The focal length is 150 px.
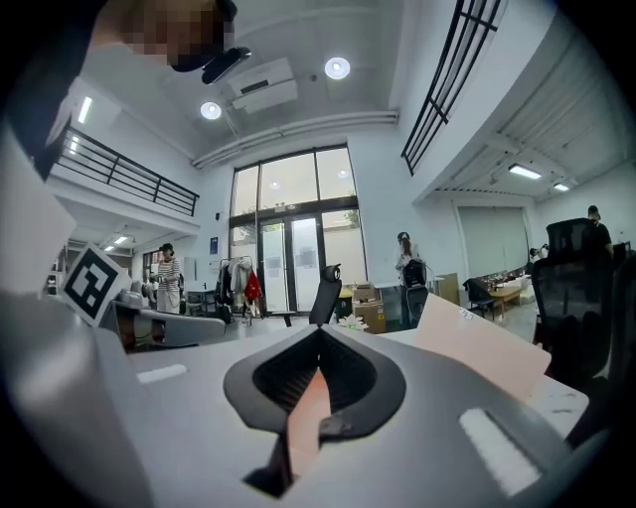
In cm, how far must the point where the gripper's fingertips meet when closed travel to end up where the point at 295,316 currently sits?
354.9

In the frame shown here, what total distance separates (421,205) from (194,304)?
5.687 meters

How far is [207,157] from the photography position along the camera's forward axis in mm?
3351

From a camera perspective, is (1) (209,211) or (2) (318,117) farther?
(1) (209,211)

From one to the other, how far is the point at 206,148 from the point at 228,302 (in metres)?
4.833

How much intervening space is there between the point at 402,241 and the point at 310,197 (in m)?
2.375

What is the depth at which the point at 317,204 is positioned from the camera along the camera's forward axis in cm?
342.5

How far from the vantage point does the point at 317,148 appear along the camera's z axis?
12.039 feet

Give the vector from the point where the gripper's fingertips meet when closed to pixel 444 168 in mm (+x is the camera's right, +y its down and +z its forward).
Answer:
(1822, -1265, 1535)

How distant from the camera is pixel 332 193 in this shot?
135.99 inches

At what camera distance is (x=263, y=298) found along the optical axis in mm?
3392

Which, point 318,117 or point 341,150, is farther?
point 341,150

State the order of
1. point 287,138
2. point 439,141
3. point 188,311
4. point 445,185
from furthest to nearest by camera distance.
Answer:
point 287,138 > point 188,311 > point 445,185 > point 439,141

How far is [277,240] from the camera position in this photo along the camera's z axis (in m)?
3.541

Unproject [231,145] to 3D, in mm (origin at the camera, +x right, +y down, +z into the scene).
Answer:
(-2446, -2889, 3216)

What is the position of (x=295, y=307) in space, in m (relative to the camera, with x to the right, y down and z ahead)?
(-0.575, 1.301, 3.292)

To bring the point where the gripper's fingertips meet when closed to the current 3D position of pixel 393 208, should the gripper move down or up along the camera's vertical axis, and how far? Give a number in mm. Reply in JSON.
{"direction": "up", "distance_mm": 948}

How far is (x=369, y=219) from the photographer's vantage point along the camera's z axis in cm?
304.7

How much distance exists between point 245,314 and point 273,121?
197.63 inches

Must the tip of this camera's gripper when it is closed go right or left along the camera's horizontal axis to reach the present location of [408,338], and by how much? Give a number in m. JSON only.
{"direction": "right", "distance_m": 0.380}

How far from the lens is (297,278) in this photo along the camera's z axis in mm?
3393

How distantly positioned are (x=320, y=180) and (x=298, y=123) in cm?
156.5

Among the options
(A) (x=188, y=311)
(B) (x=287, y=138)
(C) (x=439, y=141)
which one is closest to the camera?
(C) (x=439, y=141)

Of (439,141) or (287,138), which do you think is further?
(287,138)

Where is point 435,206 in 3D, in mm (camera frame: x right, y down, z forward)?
(2533, -969, 2741)

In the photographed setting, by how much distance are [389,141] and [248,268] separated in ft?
14.962

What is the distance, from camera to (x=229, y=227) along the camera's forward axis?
370.1cm
